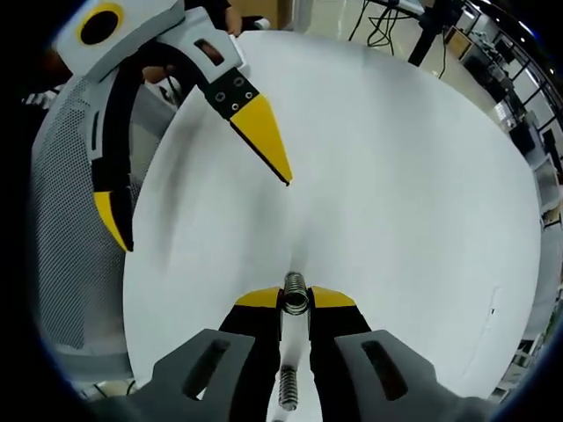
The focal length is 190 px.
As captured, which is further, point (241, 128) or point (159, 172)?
point (159, 172)

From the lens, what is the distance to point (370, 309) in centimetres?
14.7

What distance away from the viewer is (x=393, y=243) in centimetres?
16.3

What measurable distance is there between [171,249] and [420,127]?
1.143 ft

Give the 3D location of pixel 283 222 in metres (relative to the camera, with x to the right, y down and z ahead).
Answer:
(-0.004, 0.013, 0.167)

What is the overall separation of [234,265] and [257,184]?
79 mm

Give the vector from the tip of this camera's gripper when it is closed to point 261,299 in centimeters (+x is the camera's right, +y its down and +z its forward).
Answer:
(-1.8, -1.3, -3.6)

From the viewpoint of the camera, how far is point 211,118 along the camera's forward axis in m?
0.197

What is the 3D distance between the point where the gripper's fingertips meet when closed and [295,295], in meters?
0.019

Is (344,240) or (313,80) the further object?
(313,80)

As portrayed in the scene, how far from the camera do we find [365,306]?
148 millimetres

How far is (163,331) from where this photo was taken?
13.6 cm

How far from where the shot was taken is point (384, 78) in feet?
0.741

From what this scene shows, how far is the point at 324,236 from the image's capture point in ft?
0.540

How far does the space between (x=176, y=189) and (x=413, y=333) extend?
308mm

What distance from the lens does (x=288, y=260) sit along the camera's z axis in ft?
0.522

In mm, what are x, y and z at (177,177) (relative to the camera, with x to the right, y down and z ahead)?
(-122, -34, 178)

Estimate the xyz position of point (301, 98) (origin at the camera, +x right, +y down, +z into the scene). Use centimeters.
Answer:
(1.6, -13.8, 20.5)

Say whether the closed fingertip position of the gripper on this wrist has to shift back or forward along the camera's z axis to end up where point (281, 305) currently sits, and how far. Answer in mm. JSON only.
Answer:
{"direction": "back", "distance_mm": 28}

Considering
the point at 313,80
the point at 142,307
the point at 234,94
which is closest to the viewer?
the point at 234,94

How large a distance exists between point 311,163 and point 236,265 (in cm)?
12.1

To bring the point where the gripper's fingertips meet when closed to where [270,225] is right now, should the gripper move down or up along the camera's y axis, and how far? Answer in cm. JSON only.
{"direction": "up", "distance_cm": 4.6}

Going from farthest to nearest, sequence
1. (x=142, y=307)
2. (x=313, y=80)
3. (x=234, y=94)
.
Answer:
1. (x=313, y=80)
2. (x=142, y=307)
3. (x=234, y=94)

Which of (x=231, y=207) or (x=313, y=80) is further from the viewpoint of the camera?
(x=313, y=80)

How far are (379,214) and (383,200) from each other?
0.052 feet

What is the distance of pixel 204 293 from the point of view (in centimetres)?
15.0

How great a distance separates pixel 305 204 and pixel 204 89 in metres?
0.127
